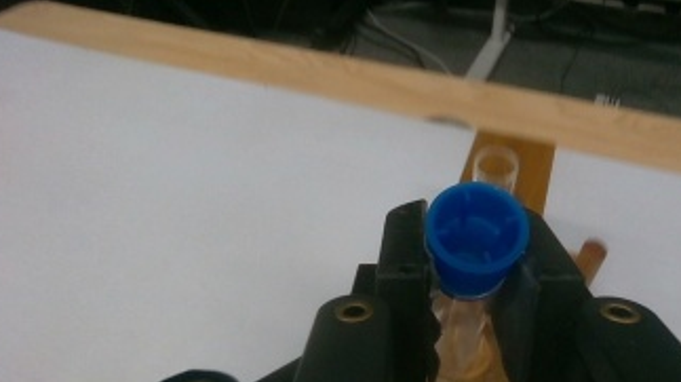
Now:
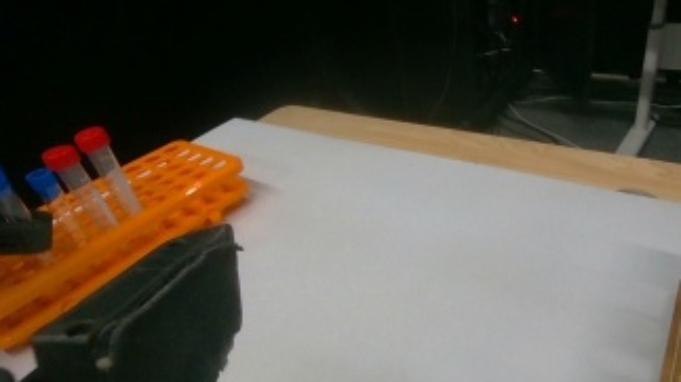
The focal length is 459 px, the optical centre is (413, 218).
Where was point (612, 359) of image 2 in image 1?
hidden
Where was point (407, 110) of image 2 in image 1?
[248, 13]
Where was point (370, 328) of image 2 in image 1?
[85, 321]
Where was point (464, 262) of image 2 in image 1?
[229, 219]
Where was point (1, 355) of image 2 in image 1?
out of view
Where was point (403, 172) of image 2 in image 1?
[172, 97]
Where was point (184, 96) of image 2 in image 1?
out of view
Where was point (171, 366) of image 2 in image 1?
on the gripper
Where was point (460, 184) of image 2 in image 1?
[242, 114]
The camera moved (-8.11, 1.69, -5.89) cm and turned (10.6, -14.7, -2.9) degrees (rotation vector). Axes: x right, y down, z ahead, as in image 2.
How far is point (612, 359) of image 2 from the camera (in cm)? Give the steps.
Same point in image 1: hidden, so can't triangulate
Estimated depth ≈ 27.4 cm
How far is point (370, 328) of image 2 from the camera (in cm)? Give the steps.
Same point in image 1: (85, 321)
Lens distortion: small
Without the rotation = (85, 321) rotated by (-10.6, 14.7, 2.9) degrees = (220, 381)
Disparity in x = 220 - 370 = -150 px
Pixels from centre = 220 - 413 = -193 px
Depth = (focal length · move right - pixels from centre · move ahead) / disparity = (459 · (-8.11) - (-193) · (-5.89)) / (-150) = (-3722.49 - 1136.77) / (-150) = -4859.26 / (-150) = 32.4 cm
